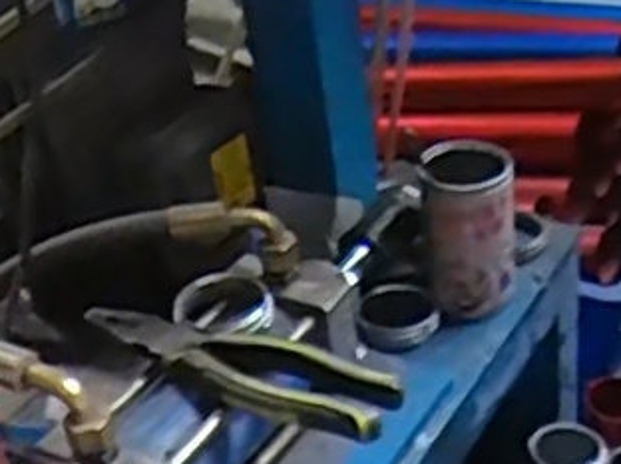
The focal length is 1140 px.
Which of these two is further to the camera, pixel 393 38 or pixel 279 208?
pixel 393 38

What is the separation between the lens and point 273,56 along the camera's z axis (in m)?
0.801

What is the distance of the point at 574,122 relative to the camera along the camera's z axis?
1.011m

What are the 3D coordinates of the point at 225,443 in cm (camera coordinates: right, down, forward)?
(-4.7, 11.7, 62.9)

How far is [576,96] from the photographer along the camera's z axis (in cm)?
103.5

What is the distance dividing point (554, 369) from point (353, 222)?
0.687 ft

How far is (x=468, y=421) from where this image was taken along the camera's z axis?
0.757 m

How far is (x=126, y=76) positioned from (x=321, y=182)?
0.167 metres

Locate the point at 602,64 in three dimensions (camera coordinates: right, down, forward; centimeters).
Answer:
(25.9, -14.8, 100.6)

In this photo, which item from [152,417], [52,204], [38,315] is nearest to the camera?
[152,417]

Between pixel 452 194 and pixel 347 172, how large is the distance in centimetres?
10.2

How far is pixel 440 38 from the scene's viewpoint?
111.6 cm

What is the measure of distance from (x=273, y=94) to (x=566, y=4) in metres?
0.423

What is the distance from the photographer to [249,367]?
64.6 cm

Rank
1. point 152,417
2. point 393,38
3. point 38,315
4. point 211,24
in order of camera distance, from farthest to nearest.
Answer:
1. point 211,24
2. point 393,38
3. point 38,315
4. point 152,417

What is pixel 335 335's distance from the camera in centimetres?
69.1

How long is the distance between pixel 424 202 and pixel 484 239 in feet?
0.157

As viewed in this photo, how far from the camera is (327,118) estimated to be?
0.797 metres

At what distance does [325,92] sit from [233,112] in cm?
8.9

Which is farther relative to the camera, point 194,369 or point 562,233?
point 562,233

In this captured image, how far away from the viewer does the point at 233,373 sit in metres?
0.613

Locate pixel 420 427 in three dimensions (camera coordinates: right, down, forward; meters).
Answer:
(0.069, 0.122, 0.709)

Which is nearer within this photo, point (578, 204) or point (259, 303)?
point (259, 303)
